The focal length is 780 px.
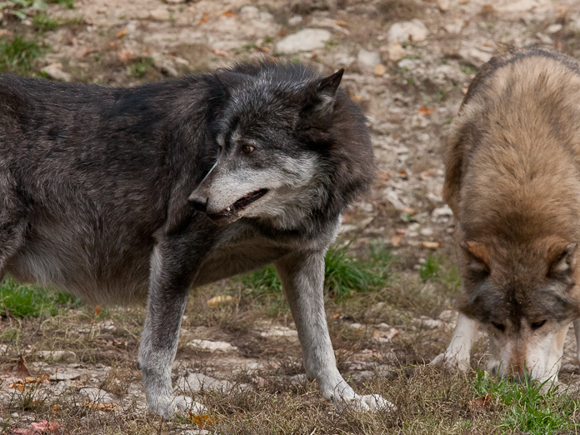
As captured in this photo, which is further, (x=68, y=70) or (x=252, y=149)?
(x=68, y=70)

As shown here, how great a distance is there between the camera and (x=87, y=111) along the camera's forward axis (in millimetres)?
5223

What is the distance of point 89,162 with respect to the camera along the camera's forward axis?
512cm

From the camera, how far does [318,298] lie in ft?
17.9

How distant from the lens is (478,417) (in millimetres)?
4417

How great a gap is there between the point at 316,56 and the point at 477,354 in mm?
6168

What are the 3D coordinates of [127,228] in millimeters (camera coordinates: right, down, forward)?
(-1052, 72, 5145)

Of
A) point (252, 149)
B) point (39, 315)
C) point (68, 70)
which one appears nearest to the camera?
point (252, 149)

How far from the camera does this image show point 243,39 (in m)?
11.3

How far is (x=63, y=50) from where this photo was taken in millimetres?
10863

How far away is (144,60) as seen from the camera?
418 inches

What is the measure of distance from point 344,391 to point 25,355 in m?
2.48

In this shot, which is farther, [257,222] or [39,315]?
[39,315]

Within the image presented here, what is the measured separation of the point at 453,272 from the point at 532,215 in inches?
122

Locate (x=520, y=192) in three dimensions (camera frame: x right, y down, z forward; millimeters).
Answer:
(1548, -170, 5187)

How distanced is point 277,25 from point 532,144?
6.78 metres

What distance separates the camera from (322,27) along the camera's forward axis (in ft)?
37.6

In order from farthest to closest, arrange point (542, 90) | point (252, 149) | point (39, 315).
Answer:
1. point (39, 315)
2. point (542, 90)
3. point (252, 149)

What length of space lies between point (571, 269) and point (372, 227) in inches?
176

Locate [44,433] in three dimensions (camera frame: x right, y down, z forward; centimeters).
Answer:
(-129, 114, 422)

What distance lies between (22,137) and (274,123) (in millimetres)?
1633

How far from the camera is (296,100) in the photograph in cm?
476

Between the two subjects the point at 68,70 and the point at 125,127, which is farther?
the point at 68,70
